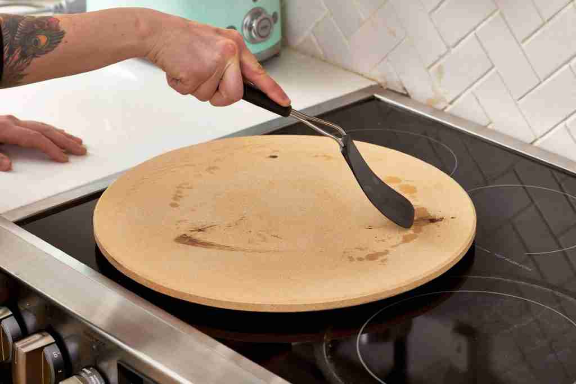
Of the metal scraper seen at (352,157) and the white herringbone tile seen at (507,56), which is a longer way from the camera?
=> It's the white herringbone tile.
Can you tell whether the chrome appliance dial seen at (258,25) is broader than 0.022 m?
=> yes
